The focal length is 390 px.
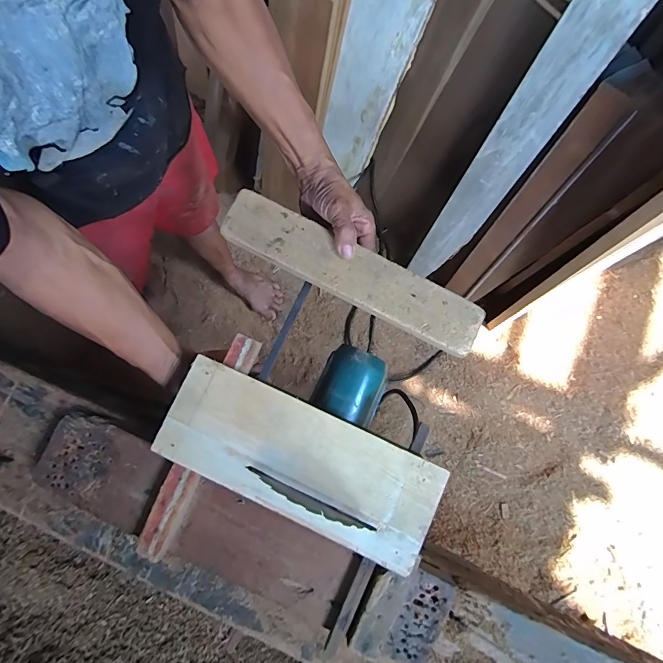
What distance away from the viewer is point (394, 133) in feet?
3.32

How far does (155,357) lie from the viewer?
49.8 cm

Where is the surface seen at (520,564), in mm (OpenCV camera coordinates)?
(576, 710, 1180)

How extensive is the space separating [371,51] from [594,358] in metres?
1.13

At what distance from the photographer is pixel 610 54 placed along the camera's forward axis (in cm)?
59.9

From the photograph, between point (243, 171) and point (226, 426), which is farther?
point (243, 171)

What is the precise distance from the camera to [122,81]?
0.34 meters

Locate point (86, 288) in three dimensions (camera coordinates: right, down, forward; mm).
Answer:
(-262, -45, 415)

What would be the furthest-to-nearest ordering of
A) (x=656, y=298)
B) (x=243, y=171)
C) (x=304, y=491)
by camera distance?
(x=656, y=298)
(x=243, y=171)
(x=304, y=491)

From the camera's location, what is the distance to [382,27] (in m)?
0.74

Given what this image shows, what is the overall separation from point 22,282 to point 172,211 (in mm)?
382

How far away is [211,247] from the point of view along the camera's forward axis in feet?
3.25

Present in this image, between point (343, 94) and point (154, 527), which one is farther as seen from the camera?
point (343, 94)

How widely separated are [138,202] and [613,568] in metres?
1.62

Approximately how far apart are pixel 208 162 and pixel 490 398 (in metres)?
1.05

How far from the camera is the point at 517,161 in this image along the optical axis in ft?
2.61

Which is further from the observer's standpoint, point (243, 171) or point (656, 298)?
point (656, 298)

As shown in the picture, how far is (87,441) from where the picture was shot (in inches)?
19.76

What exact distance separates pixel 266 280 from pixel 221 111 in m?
0.48

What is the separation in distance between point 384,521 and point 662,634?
4.455 feet

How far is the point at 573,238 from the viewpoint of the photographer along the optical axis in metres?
0.86

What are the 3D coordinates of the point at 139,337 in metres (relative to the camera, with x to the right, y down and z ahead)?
(-0.235, 0.007, 0.476)

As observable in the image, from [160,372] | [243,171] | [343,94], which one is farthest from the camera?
[243,171]
